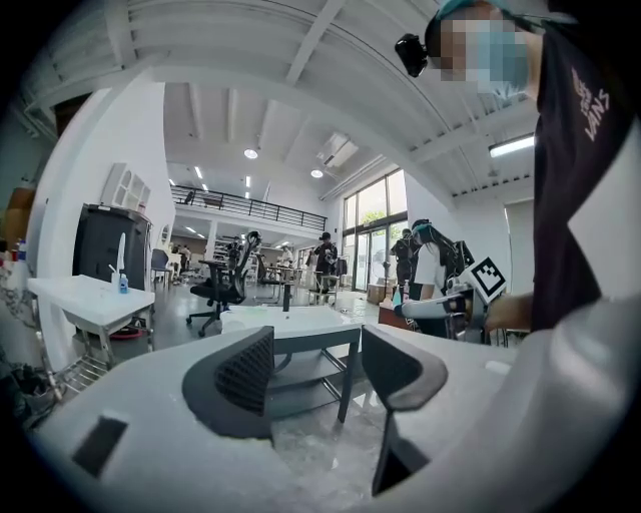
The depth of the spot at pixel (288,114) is 4.396 m.
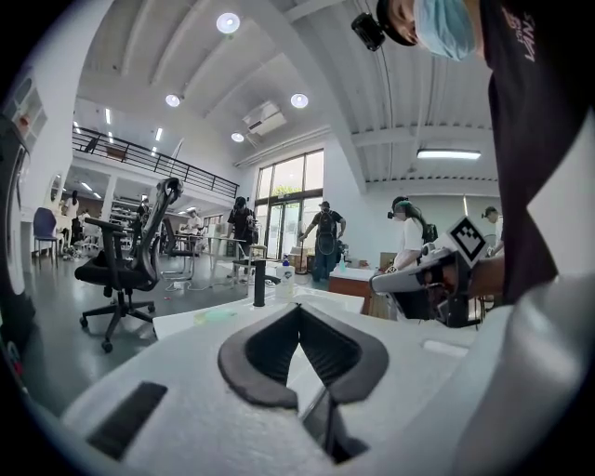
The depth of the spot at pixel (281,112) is 4.024 m.
